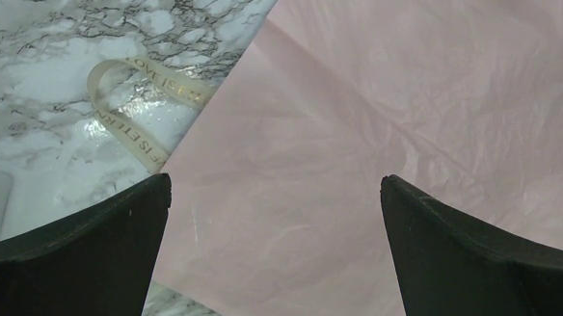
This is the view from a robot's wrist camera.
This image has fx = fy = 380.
tool tip to the cream ribbon along axis (cm): 17.8
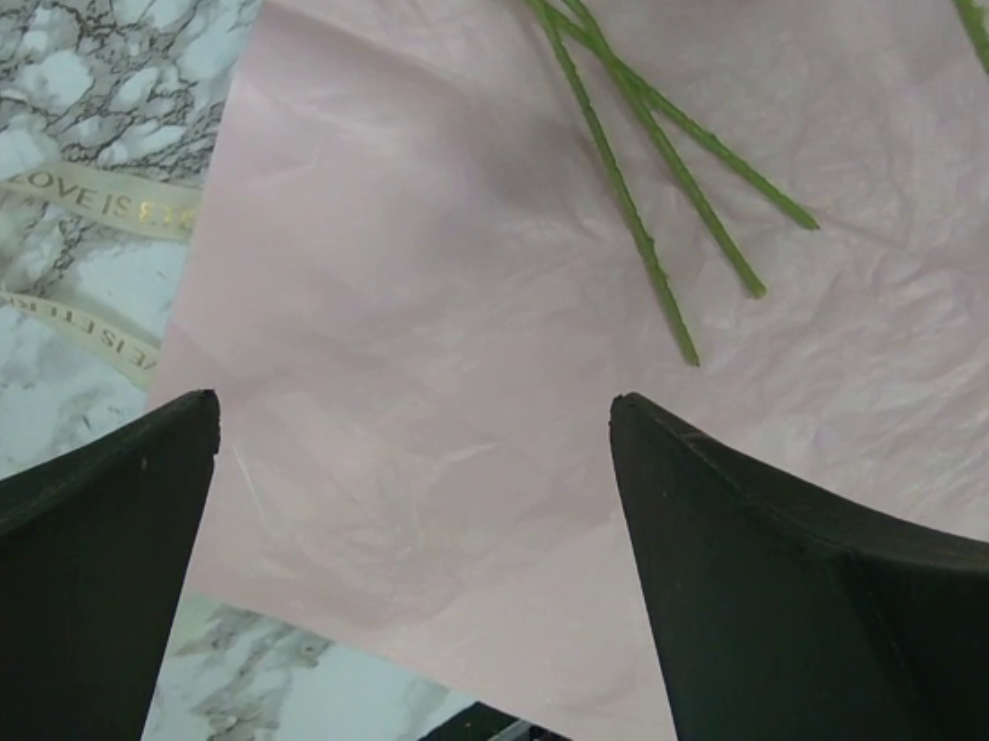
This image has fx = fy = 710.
tool tip to the cream ribbon along axis (cm): 15.4
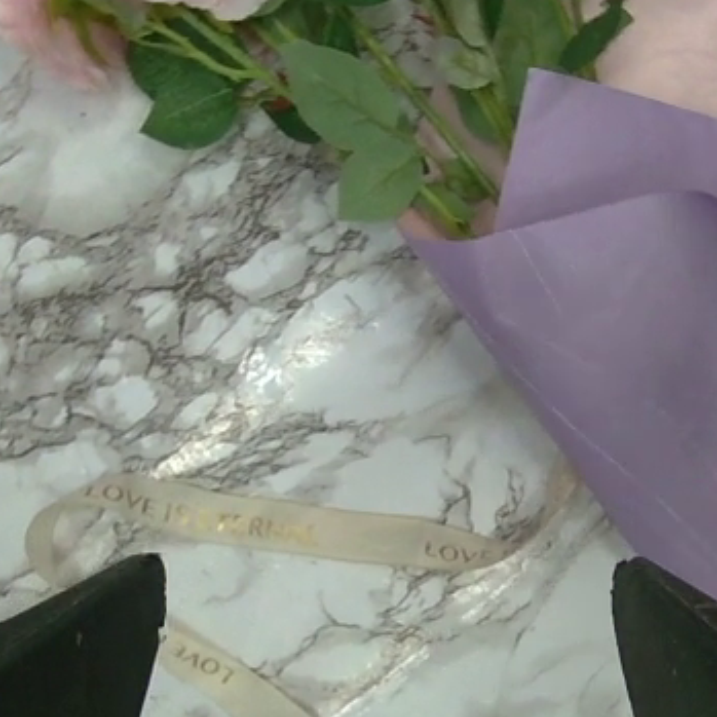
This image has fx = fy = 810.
tool tip to the lilac paper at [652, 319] along axis (cm): 18.3
